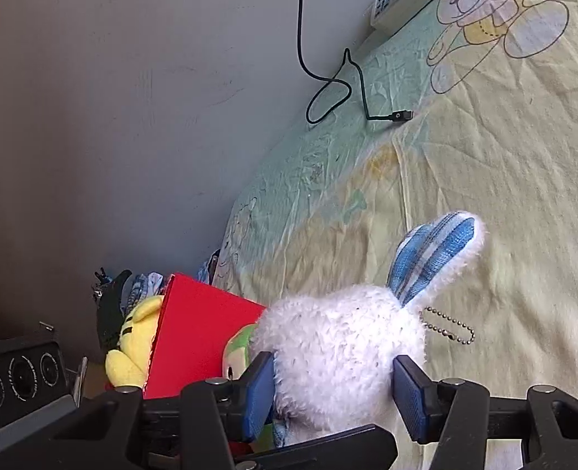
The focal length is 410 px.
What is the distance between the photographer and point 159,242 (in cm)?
112.4

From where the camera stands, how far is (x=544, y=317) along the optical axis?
0.170 meters

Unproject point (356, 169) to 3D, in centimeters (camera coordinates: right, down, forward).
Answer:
(7.1, -7.1, 43.6)

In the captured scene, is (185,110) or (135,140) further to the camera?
(135,140)

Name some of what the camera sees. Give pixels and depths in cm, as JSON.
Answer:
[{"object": "white bunny", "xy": [339, 346], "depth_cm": 13.2}, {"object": "grey wall", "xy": [85, 69], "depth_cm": 69.3}]

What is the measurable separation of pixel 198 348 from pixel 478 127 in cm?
31.0

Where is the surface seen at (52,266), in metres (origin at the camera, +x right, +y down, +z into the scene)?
(-0.874, 0.102, 1.340)

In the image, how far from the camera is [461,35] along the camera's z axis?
0.343 metres

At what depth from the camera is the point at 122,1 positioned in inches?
22.91

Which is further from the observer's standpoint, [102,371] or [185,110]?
[102,371]

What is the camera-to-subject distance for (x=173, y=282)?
1.303ft

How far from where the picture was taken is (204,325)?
0.393 m

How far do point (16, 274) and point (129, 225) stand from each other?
2.622ft

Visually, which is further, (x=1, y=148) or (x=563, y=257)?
(x=1, y=148)

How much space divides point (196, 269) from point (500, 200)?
1065 mm

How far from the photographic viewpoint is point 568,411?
0.220ft

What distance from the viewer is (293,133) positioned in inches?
28.55

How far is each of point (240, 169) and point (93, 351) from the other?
1694mm
